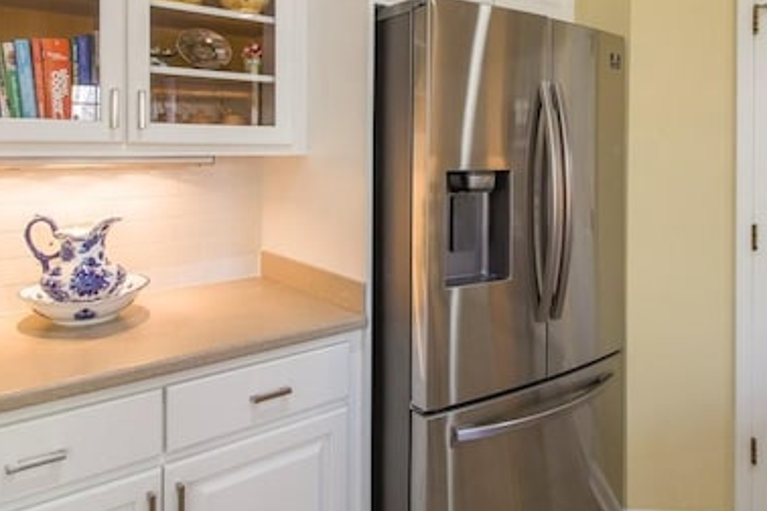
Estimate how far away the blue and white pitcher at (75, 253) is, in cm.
154.6
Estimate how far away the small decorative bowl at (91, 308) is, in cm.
152.1
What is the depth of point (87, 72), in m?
1.521
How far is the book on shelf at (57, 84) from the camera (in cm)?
149.5
